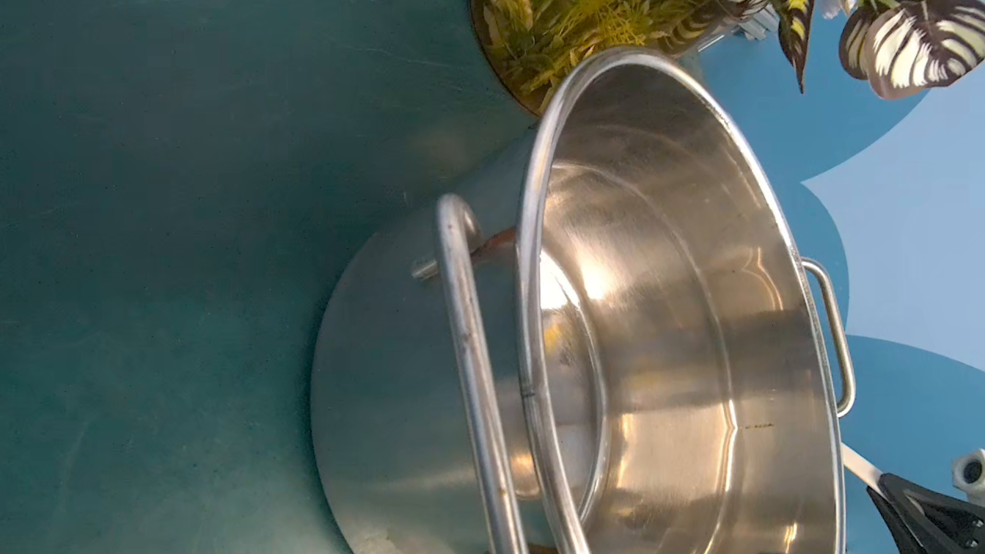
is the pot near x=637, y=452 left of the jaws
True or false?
False
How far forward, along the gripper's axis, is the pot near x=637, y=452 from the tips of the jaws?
7.5in
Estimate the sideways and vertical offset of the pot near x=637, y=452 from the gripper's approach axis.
Right: 3.3in / down: 6.8in
